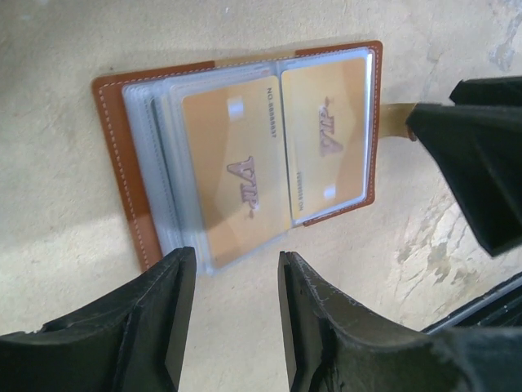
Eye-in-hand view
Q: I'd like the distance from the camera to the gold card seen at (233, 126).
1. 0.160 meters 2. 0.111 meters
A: 1.
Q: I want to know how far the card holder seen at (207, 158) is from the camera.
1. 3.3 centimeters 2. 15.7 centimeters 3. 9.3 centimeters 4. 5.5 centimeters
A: 2.
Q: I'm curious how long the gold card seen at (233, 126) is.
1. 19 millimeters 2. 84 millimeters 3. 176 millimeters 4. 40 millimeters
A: 2.
